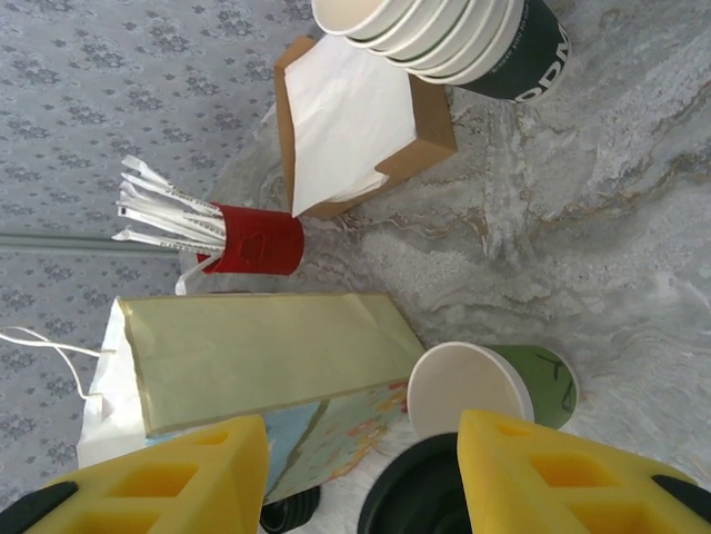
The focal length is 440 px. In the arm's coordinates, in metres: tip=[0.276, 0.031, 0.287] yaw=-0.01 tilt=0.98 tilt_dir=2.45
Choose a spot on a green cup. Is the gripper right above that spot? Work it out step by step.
Green cup: at (527, 383)
Going straight down, the gripper lands at: (691, 348)
Gap right in the image ≈ -0.063 m
Gap up in the image ≈ -0.017 m
Image right, in the arm's axes = (cos(yaw), sin(yaw)) = (cos(-0.01), sin(-0.01)) = (1.000, -0.010)
Image up, in the arm's axes = (-sin(yaw), cos(yaw)) = (0.010, 1.000)
Move = gap right * image right + gap up * image up = -0.063 * (1.000, -0.010) + (-0.017) * (0.010, 1.000) = (-0.063, -0.016) m
New position = tip + move = (0.276, 0.031) + (-0.063, -0.016) = (0.213, 0.015) m
Length of the move = sqrt((-0.063)^2 + (-0.016)^2) = 0.065 m
Lined up (within 0.02 m)? 0.065 >= 0.02, so no
